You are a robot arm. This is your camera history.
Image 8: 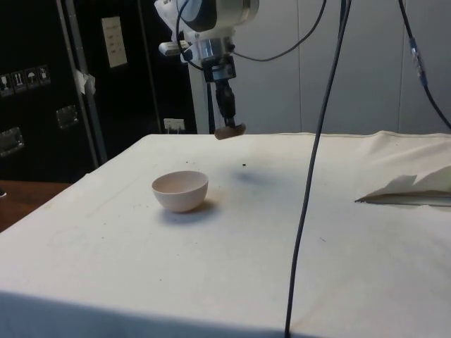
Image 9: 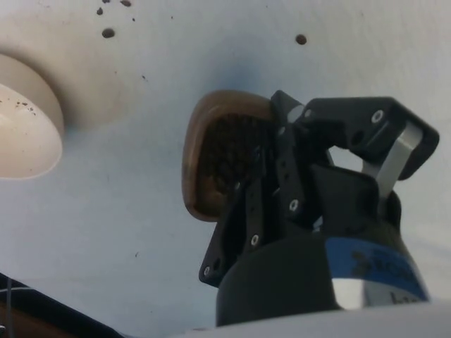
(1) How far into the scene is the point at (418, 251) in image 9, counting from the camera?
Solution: approximately 56.9cm
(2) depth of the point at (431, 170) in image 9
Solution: approximately 43.9cm
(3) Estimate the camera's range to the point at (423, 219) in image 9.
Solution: approximately 50.9cm
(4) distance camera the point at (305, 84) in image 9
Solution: approximately 35.8cm
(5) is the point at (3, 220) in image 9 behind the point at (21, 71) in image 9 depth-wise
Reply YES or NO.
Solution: YES
